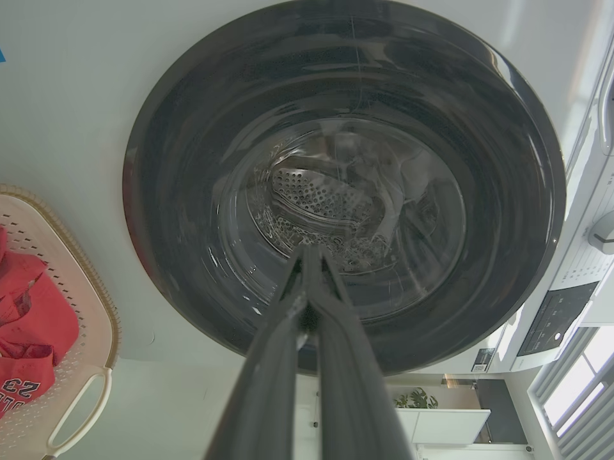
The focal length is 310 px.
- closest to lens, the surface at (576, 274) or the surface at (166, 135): The surface at (166, 135).
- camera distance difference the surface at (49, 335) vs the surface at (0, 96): 2.3 inches.
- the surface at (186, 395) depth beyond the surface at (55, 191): 22.3 inches.
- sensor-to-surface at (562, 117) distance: 11.5 inches.
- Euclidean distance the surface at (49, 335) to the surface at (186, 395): 27.3 inches.
